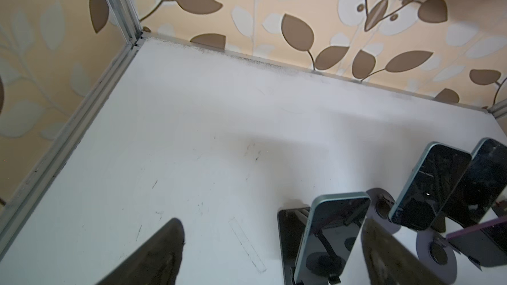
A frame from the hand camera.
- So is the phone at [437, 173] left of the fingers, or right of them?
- That's right.
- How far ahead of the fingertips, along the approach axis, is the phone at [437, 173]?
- Roughly 168 mm ahead of the tips.
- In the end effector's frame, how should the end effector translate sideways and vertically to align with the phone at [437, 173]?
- Move the gripper 256 mm right and 117 mm down.
